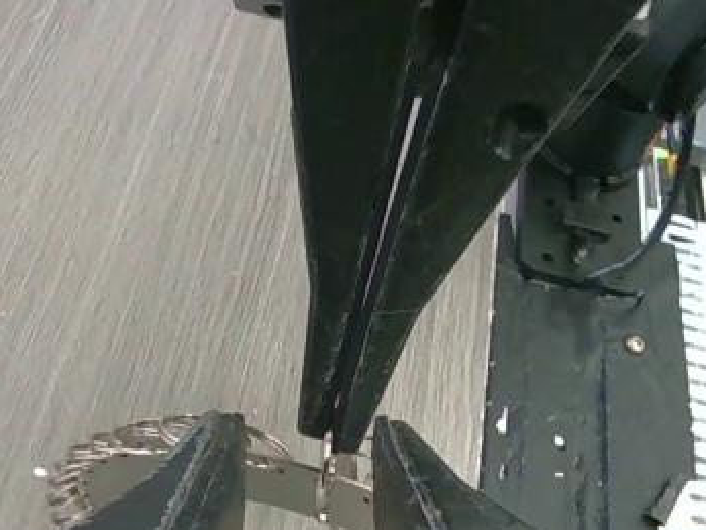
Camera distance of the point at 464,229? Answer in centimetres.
13cm.
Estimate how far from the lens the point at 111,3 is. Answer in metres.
0.50m.
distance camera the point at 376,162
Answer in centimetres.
13cm.
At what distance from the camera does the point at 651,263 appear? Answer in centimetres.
46cm.
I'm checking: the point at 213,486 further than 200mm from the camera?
No.
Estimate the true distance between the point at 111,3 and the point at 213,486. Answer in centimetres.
46cm.
